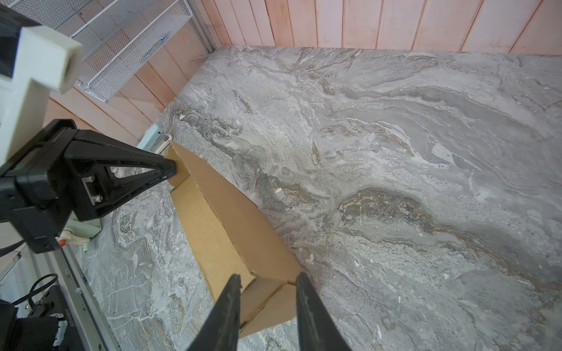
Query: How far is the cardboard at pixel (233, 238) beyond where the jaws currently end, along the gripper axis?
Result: 43mm along the approach axis.
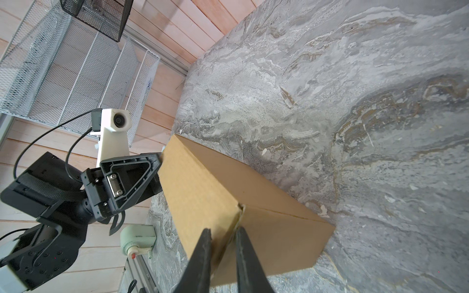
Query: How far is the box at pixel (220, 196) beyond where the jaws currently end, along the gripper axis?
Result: 19mm along the approach axis.
